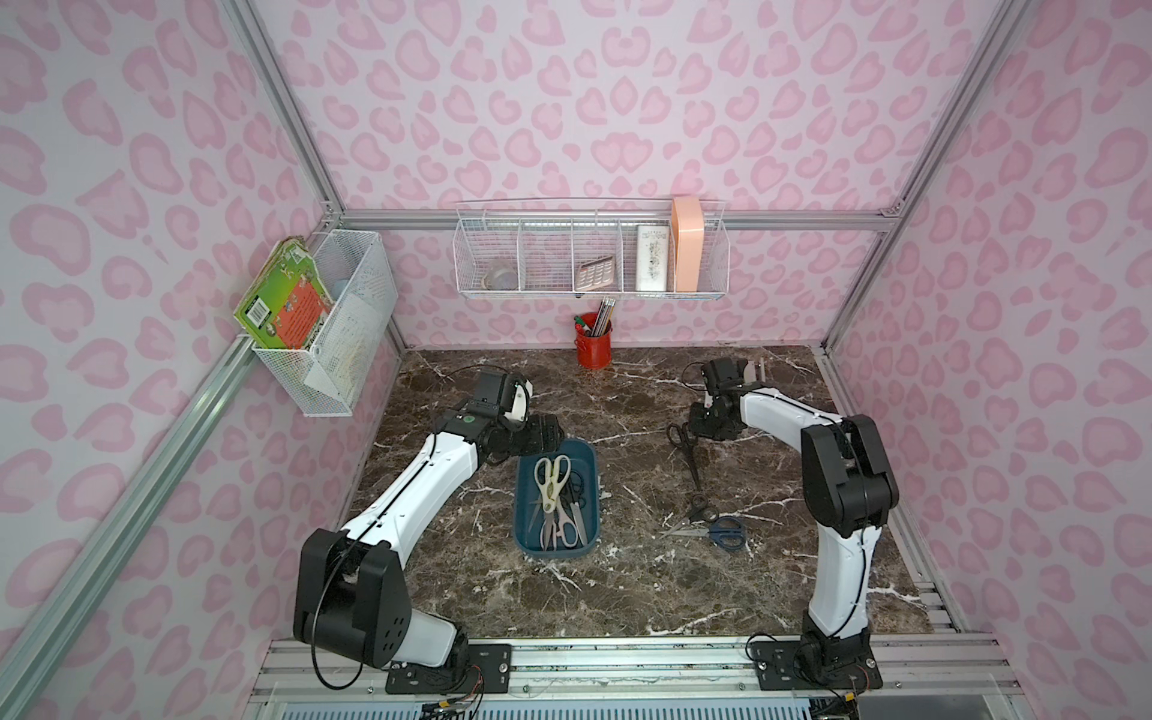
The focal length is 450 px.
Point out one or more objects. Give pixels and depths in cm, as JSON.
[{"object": "pink box on shelf", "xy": [688, 224], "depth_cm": 82.6}, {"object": "small pink calculator", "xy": [594, 274], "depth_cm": 96.1}, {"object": "clear tape roll", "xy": [498, 279], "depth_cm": 94.5}, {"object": "red pen cup", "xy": [592, 353], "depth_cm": 117.4}, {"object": "pens in cup", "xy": [605, 314], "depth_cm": 113.9}, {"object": "blue handled scissors", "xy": [701, 521], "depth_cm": 91.6}]
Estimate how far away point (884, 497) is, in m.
0.56
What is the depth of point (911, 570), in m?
0.87
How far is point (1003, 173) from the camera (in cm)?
75.3
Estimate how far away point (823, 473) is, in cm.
55.3
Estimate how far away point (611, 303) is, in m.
1.12
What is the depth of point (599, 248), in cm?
100.5
